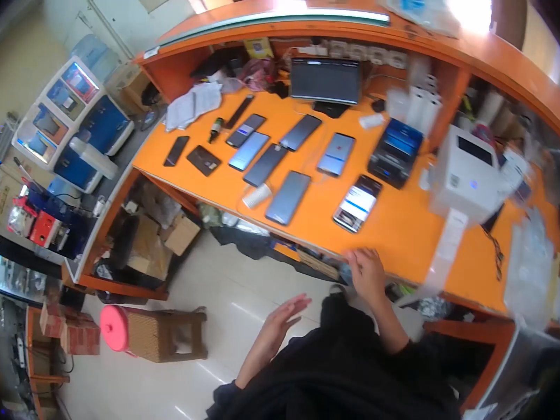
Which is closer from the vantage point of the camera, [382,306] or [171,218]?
[382,306]

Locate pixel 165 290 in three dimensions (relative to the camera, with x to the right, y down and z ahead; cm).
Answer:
(-87.1, 62.0, 140.6)

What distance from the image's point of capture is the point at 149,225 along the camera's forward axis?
123.3 centimetres

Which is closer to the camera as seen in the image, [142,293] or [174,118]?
[174,118]

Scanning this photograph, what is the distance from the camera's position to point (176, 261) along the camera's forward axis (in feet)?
4.615

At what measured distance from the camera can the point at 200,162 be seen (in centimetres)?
76.2

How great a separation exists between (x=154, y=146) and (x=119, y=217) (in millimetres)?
662

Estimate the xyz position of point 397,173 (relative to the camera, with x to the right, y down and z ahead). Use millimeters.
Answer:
(324, -100, 524)

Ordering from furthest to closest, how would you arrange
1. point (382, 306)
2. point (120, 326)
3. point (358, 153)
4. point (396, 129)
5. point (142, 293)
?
1. point (142, 293)
2. point (120, 326)
3. point (358, 153)
4. point (396, 129)
5. point (382, 306)

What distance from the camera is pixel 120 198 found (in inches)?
36.13

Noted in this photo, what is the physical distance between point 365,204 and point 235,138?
0.521 metres

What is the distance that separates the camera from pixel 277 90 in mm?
836

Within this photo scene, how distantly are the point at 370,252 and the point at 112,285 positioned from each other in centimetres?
155.6

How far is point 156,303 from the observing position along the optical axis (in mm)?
1421

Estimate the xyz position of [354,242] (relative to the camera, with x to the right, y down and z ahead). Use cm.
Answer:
(19.2, 8.2, 52.8)

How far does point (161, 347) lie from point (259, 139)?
1.178 m

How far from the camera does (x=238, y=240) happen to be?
1.338 m

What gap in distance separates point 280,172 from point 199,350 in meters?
1.253

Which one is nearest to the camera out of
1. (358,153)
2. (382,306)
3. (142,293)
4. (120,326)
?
(382,306)

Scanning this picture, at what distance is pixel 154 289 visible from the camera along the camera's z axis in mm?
1307

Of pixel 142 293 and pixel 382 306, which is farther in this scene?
pixel 142 293

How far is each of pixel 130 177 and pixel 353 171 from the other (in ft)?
3.497

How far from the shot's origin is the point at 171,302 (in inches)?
57.20
